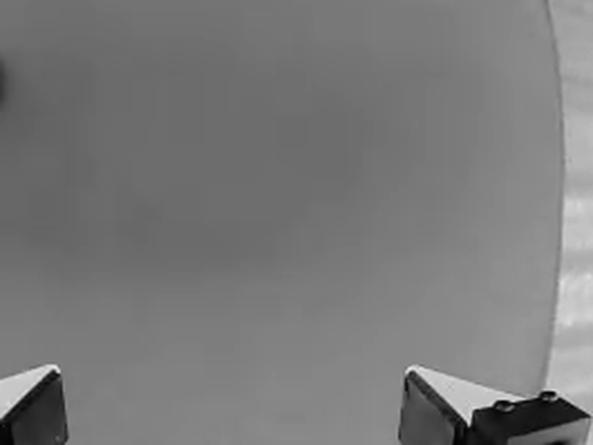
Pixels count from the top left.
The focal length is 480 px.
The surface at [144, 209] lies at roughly 34 cm from the camera.
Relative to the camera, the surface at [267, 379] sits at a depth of 36 cm.
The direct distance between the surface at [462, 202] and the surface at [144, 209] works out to 26 cm.
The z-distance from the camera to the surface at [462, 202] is 39 cm.
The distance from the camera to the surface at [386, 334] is 38 cm.
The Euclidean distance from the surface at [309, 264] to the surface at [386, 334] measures 9 cm.
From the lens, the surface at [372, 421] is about 38 cm away.
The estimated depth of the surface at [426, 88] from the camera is 38 cm.
